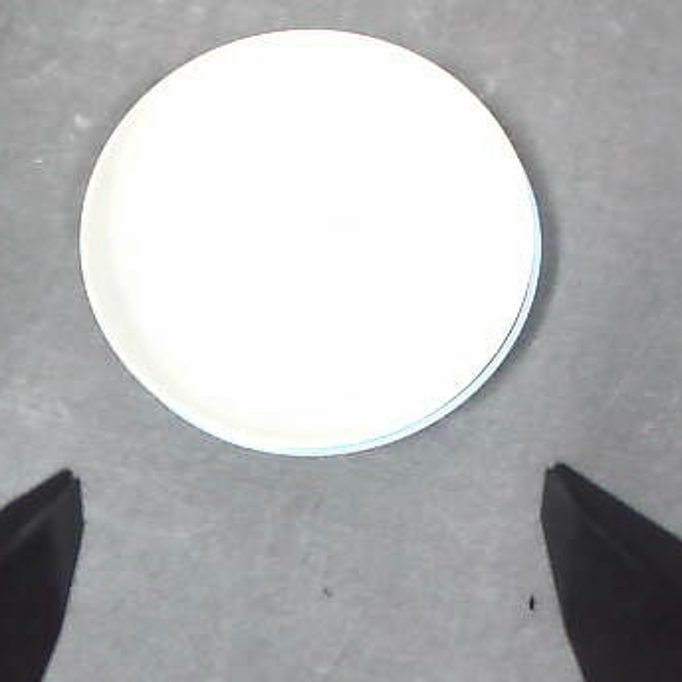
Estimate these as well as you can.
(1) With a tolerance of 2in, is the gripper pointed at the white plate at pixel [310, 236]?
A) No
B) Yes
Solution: A)
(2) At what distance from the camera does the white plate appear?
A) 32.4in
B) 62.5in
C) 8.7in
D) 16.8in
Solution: D)
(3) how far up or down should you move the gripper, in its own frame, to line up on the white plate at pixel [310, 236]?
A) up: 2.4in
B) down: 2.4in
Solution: B)
